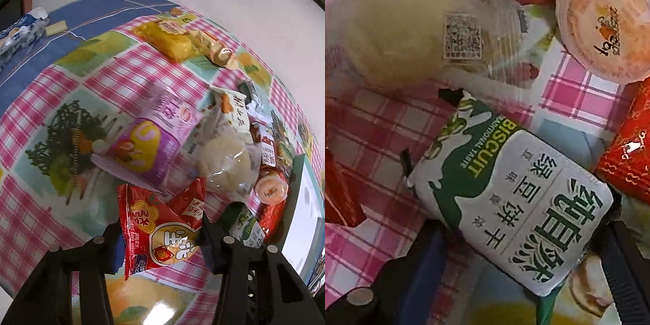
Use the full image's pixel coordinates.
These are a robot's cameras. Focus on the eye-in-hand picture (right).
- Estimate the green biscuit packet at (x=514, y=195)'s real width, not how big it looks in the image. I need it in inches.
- about 1.6 inches
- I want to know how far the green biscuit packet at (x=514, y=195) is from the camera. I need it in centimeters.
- about 11.2 centimeters
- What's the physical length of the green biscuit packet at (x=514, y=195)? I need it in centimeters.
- about 6.2 centimeters
